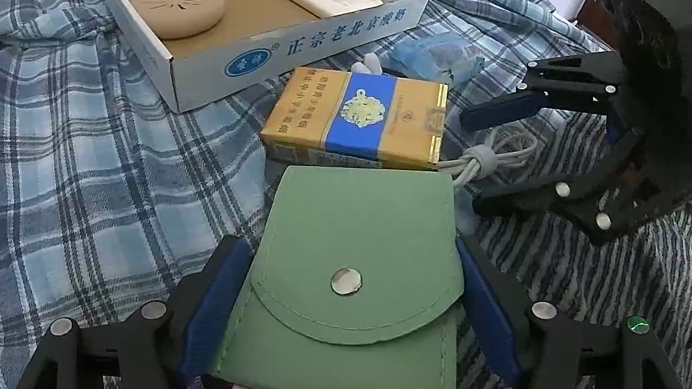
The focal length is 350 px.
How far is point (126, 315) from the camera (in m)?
0.110
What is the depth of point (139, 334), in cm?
6.2
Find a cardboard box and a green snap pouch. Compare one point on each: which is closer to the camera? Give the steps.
Cardboard box: at (331, 116), depth: about 16.9 cm
Green snap pouch: at (344, 314), depth: about 9.4 cm
Compare the depths: 9.4 < 16.9
Answer: green snap pouch
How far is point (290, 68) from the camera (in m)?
0.228
